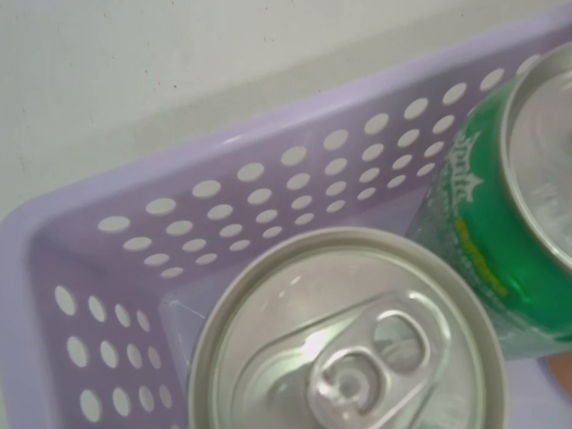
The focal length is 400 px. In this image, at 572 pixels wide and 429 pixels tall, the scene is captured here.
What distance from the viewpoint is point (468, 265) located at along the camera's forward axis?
0.091 metres

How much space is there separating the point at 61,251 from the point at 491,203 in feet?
0.396

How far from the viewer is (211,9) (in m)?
0.261

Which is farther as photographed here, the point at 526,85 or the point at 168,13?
the point at 168,13

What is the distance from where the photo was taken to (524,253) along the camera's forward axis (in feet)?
0.257

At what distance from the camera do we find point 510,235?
80 millimetres

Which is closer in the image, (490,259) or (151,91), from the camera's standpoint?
(490,259)

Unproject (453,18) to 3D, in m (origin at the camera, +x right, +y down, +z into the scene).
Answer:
(0.102, -0.108, 0.247)

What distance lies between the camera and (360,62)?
0.784 feet

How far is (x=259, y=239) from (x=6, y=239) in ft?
0.302

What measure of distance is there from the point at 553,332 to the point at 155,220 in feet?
0.397

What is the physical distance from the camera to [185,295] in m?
0.191

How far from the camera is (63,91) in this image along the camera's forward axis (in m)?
0.247

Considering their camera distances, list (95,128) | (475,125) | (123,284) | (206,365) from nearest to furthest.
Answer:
(206,365) → (475,125) → (123,284) → (95,128)

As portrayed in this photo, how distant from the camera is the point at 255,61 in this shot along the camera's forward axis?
0.801ft

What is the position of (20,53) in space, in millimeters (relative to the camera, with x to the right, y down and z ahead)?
(-150, -84, 260)

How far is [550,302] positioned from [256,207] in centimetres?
10.5
